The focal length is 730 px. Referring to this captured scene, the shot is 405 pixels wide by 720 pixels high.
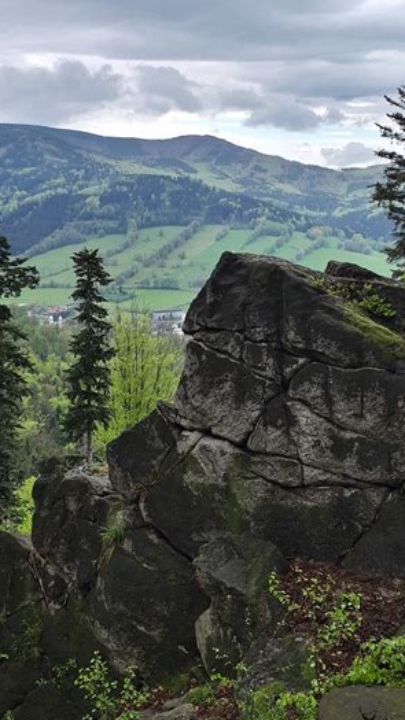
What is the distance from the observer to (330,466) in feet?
46.8

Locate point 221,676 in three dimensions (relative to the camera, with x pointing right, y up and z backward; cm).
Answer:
(33, -554, -1285)

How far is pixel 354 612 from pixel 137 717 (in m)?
4.08

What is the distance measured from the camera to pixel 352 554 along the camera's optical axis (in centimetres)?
1378

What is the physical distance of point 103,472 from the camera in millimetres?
17352

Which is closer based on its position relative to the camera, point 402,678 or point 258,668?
point 402,678

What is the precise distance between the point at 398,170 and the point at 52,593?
28.6 metres

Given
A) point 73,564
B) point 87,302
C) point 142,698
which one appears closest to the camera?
point 142,698

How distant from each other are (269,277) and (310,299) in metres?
0.98

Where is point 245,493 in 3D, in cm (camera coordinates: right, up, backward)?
(84, -265, -1465)

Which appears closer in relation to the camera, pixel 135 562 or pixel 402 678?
pixel 402 678

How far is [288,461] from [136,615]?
14.4ft

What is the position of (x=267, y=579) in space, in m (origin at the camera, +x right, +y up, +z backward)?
(1.17, -4.01, -13.44)

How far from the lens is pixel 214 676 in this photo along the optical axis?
12713 mm

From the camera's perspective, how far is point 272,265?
50.1ft

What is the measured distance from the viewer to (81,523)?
16.1 meters

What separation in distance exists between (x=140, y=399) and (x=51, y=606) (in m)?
28.4

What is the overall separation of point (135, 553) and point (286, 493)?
3.43 meters

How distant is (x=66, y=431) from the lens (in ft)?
132

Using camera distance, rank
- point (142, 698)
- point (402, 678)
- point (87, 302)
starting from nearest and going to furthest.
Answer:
point (402, 678), point (142, 698), point (87, 302)

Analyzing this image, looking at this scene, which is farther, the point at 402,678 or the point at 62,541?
the point at 62,541

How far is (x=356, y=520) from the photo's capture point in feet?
45.7

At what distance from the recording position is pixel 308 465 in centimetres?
1436
